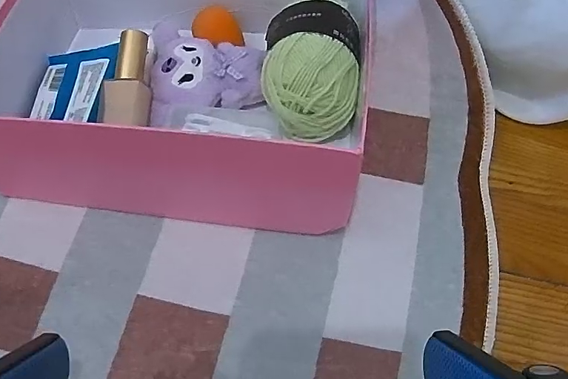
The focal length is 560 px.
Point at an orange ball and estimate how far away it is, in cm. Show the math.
Position in the image: (215, 25)
Edges: (195, 16), (243, 37)
Span in pixels = sqrt((243 - 195)^2 + (37 - 16)^2) = 52 px
Real span ≈ 4.6 cm
Depth = focal length * real span / span in pixels = 560 * 4.6 / 52 = 49.5 cm
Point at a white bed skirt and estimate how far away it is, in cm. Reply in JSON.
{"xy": [566, 48], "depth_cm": 35.8}
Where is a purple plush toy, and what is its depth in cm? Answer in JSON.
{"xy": [195, 72], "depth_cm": 42.6}
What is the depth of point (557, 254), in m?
0.382
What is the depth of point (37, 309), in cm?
37.5
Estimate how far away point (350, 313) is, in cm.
36.5
